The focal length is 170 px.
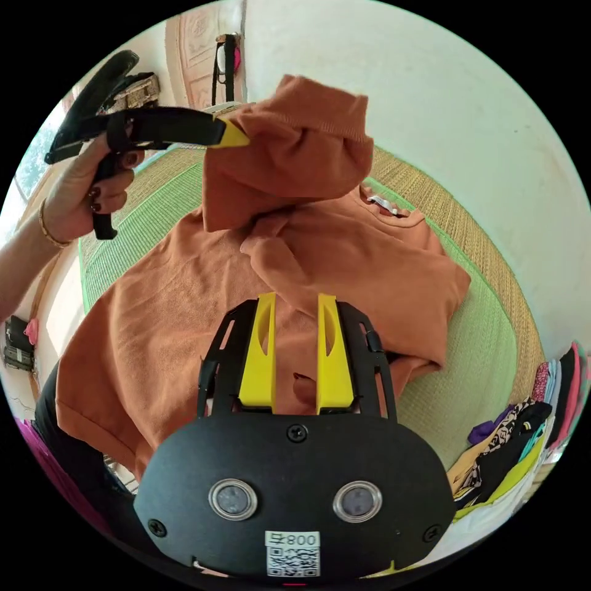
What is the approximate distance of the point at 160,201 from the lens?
328 millimetres

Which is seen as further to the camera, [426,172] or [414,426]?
[426,172]

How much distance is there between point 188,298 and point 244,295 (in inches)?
3.87

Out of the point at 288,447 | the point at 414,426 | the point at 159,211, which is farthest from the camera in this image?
the point at 159,211

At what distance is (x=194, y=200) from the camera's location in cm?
32.4

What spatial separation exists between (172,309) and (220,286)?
0.096 m

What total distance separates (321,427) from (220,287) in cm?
24.8

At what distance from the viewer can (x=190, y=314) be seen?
236 millimetres

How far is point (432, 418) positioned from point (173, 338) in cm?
46.0

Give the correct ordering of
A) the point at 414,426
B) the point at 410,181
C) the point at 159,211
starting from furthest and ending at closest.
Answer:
1. the point at 410,181
2. the point at 159,211
3. the point at 414,426

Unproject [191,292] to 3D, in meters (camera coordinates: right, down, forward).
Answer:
(-0.172, -0.011, 0.245)

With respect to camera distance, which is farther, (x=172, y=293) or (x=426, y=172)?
(x=426, y=172)

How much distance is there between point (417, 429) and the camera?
0.202 meters

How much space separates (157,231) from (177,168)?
0.950ft

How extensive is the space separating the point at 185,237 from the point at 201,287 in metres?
0.120

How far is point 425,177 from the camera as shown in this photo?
1.345 ft

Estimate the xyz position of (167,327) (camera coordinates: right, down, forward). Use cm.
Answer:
(-21.1, 4.4, 22.7)

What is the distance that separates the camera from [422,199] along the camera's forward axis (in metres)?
0.371

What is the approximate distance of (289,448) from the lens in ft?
0.132

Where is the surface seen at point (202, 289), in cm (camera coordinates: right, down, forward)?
(-15.2, -1.6, 24.7)

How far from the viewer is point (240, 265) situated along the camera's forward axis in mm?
258

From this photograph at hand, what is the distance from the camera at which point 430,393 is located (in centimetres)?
22.4

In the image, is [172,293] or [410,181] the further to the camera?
[410,181]
